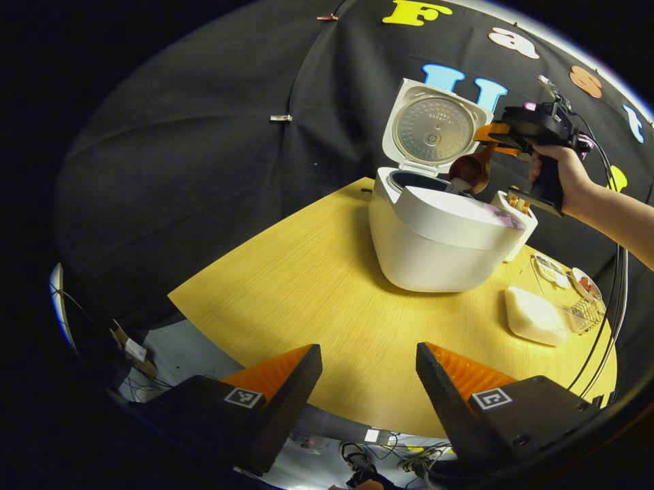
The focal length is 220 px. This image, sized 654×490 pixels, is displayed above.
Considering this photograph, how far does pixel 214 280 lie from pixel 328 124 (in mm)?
766

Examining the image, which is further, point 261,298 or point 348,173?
point 348,173

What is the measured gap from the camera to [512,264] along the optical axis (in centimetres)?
46.1

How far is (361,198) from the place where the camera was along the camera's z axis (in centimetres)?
66.0

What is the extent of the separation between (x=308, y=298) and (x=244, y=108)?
0.763 meters

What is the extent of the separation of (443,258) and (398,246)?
0.070 metres

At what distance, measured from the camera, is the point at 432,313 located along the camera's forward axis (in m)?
0.315

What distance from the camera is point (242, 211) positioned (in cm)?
86.1

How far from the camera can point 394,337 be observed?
27.4cm

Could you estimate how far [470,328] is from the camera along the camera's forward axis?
285 mm

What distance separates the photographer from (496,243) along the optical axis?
249 millimetres

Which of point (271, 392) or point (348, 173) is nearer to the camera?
point (271, 392)

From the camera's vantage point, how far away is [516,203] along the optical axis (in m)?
0.418

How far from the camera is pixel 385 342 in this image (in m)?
0.267

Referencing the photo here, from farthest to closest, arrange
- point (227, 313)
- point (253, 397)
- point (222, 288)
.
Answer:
point (222, 288) → point (227, 313) → point (253, 397)

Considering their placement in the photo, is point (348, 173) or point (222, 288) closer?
point (222, 288)

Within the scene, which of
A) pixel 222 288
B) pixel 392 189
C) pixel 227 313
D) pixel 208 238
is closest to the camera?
pixel 227 313

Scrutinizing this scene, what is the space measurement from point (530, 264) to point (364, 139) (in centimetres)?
78.9

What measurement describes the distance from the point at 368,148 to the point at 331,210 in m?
0.394

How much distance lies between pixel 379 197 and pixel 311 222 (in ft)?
0.581

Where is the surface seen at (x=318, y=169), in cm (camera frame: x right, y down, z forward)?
(-4.6, -36.5, 88.0)

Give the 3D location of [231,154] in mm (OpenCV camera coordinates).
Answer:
(-367, -374, 687)

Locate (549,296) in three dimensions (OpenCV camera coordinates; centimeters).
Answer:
(61.4, 16.4, 35.3)
